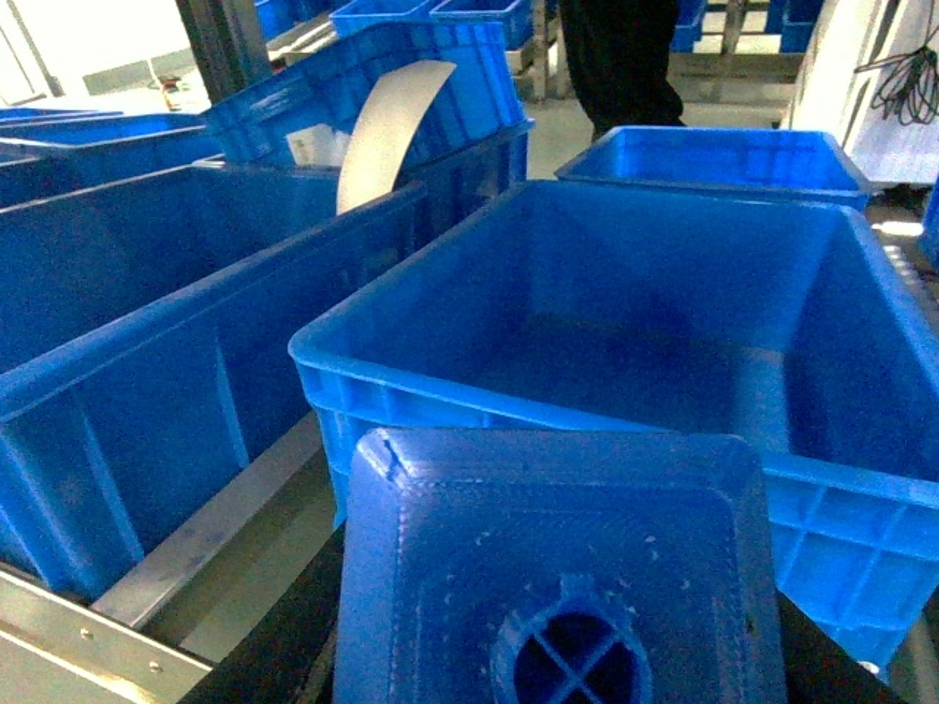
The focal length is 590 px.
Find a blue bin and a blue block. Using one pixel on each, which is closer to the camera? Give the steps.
Blue bin: at (748, 165), depth ~ 92.8 cm
Blue block: at (543, 568), depth ~ 6.0 cm
Comparison: 6.0 < 92.8
Answer: blue block
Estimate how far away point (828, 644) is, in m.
0.066
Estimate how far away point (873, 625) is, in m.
0.249
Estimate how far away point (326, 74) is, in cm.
70.0
